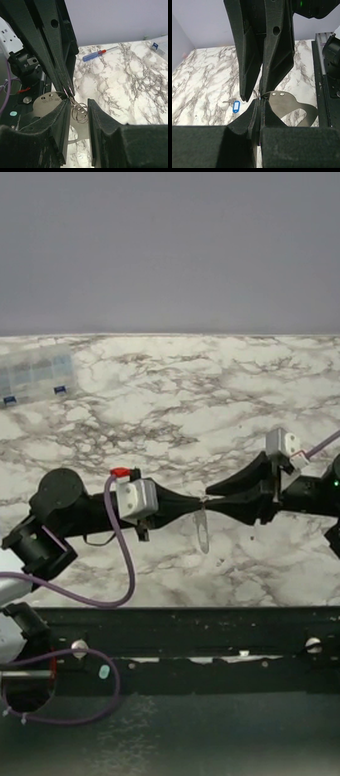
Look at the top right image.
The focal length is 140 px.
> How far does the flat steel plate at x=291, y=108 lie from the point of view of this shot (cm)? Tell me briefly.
15.0 cm from the camera.
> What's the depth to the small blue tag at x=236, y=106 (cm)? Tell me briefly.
Somewhere near 48.8 cm.
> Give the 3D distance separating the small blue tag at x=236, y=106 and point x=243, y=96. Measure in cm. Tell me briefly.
Roughly 33.2 cm in a straight line.
